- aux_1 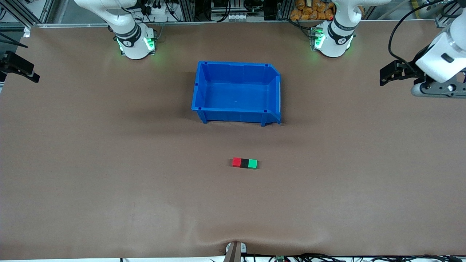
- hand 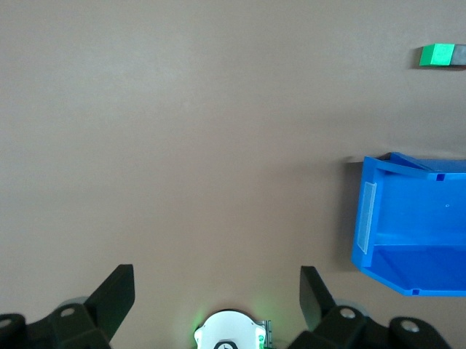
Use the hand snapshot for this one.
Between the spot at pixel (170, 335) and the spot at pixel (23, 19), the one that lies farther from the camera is the spot at pixel (170, 335).
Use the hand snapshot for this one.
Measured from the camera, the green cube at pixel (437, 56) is 50.1 cm away.
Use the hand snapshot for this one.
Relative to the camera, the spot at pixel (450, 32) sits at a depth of 50.9 cm.
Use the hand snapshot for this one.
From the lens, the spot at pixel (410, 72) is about 53.4 cm away.
